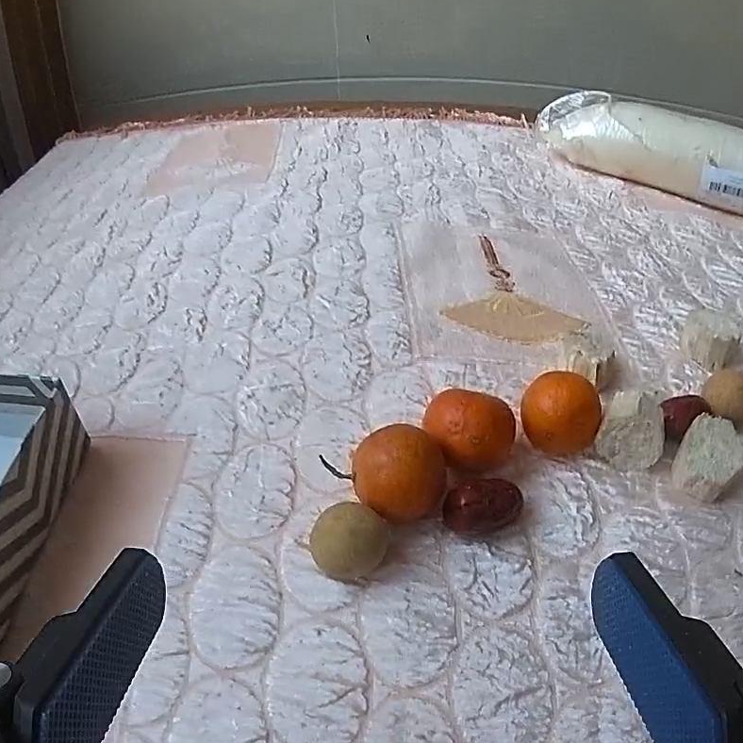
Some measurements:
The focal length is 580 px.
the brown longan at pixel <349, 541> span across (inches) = 1
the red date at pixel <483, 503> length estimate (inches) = 1
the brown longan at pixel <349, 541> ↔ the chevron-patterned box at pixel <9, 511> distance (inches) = 5
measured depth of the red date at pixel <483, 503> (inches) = 7
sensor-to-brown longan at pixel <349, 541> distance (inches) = 7
